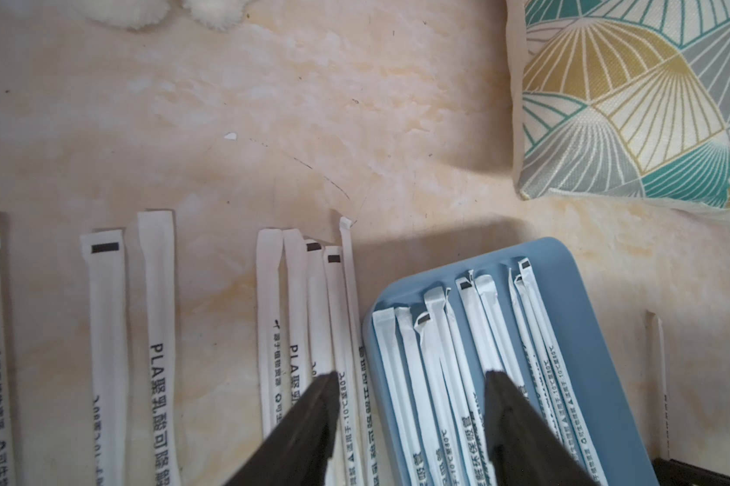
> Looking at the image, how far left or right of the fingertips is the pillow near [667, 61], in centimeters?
Something like 17.4 cm to the right.
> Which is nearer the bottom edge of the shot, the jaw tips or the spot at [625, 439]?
The spot at [625, 439] is closer to the bottom edge than the jaw tips.
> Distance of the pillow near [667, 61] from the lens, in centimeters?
Depth: 19.7 cm.
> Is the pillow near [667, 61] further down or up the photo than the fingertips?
The pillow near [667, 61] is further up in the photo.
